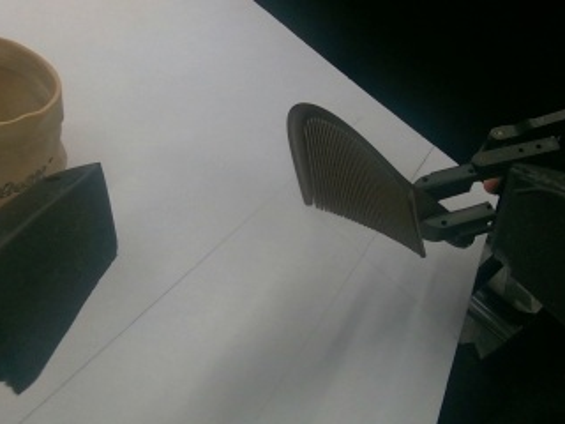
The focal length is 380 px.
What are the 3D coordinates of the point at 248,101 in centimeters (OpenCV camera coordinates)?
(-3.6, -11.4, 39.7)

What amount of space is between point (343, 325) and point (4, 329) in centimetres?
25.5

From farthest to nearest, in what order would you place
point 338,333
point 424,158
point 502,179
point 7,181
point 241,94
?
point 424,158
point 241,94
point 338,333
point 502,179
point 7,181

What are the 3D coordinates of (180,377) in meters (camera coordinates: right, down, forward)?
(-0.059, 0.095, 0.220)

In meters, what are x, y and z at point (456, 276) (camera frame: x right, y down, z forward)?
(0.171, 0.063, 0.377)

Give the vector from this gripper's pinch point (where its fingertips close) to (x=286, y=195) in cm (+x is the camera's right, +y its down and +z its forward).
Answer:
(0.0, -1.0, 23.4)

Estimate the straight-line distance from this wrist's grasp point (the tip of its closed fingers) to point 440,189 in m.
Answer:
0.159

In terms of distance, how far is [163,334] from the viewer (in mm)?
230

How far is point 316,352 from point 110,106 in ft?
0.830

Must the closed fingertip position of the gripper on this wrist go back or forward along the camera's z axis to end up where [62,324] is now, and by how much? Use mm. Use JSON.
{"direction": "back", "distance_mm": 38}

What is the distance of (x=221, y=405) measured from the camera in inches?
8.66

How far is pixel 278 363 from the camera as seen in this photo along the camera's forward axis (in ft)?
0.818

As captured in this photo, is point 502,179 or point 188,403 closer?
point 188,403

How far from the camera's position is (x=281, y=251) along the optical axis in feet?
0.994

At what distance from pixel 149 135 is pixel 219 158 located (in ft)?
0.200

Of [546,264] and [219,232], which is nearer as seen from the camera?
[546,264]

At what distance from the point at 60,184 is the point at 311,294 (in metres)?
0.239

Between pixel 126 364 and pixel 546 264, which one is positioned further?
pixel 126 364

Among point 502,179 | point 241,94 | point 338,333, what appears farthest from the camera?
point 241,94

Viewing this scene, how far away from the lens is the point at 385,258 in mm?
349

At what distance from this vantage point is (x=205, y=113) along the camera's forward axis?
359mm

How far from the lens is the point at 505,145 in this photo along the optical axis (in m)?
0.238

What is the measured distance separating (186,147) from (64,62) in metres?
0.126

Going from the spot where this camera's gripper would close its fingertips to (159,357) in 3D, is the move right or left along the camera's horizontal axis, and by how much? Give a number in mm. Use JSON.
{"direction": "left", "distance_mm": 75}

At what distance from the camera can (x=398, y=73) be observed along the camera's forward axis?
1.105 metres

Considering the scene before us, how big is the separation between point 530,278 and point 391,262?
276 mm

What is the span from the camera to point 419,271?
14.10 inches
